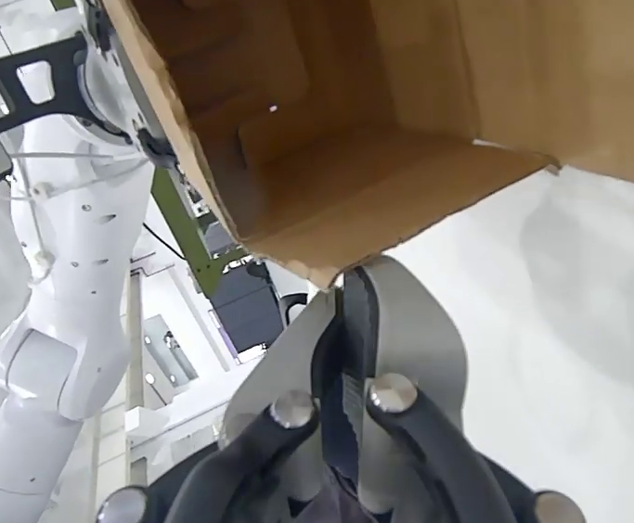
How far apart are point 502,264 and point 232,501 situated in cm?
12.6

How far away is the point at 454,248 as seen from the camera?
18.8cm

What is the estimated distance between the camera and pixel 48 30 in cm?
28.8

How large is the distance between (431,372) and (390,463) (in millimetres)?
19

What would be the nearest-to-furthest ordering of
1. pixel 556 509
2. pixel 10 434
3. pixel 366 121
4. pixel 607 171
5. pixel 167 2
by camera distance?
pixel 556 509
pixel 607 171
pixel 167 2
pixel 366 121
pixel 10 434

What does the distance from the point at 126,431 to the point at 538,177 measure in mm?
7007

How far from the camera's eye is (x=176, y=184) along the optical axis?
3.257 ft

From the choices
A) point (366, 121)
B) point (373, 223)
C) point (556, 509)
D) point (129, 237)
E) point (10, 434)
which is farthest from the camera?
point (10, 434)

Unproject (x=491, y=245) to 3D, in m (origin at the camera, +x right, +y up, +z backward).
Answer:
(0.064, 0.007, -0.158)

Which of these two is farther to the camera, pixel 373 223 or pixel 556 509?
pixel 373 223

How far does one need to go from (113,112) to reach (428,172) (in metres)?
0.181

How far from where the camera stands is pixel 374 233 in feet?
0.381

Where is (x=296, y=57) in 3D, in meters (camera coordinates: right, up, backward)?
(-0.008, 0.075, -0.163)

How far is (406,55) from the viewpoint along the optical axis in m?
0.145

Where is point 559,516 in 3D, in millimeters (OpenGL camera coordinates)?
(36, -39, -61)

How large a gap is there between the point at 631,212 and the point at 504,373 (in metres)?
0.120

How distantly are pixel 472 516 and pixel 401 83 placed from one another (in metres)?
0.137

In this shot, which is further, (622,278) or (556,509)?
(622,278)

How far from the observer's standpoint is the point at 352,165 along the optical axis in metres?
0.152

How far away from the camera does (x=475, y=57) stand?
0.387ft

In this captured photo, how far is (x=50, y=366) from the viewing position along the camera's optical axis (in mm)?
426

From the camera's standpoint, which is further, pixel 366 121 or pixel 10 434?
pixel 10 434

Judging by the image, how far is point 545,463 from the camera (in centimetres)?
19.3
